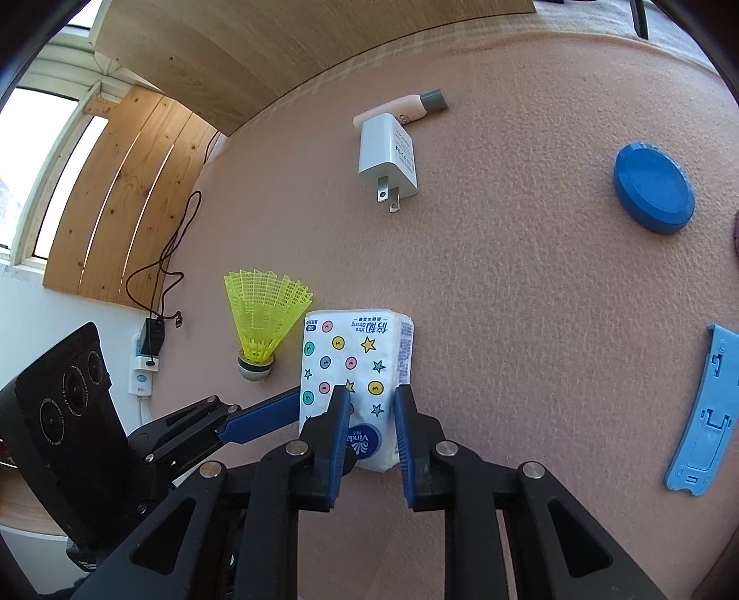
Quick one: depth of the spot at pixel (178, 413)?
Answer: 14.6 centimetres.
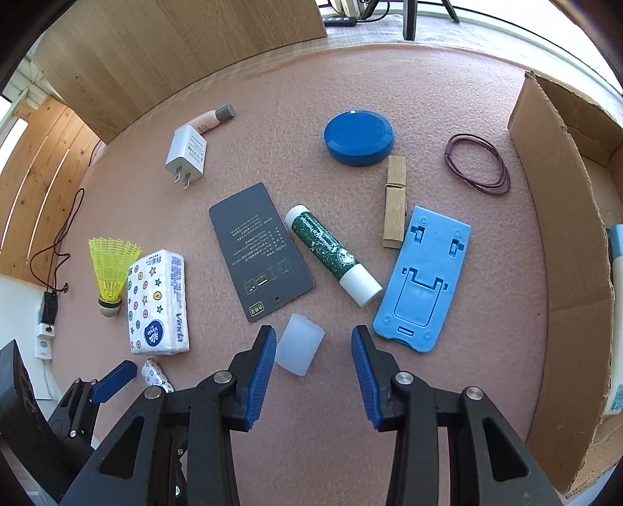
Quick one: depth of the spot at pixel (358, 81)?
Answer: 17.4 centimetres.
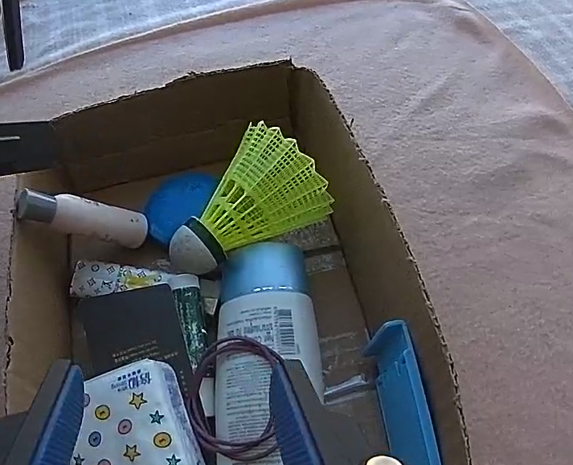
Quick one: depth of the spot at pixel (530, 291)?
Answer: 26.1 centimetres.
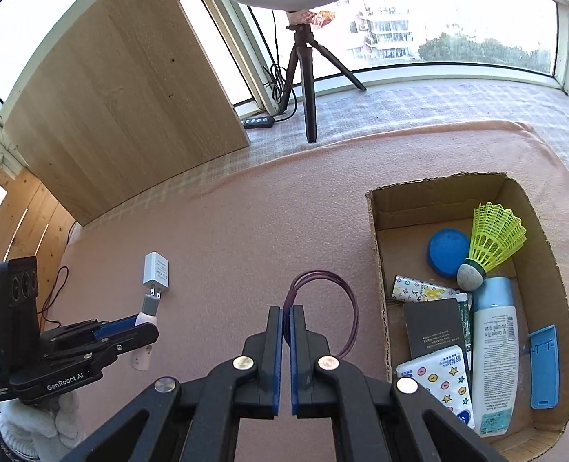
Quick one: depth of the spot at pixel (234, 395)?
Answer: 6.2 centimetres.
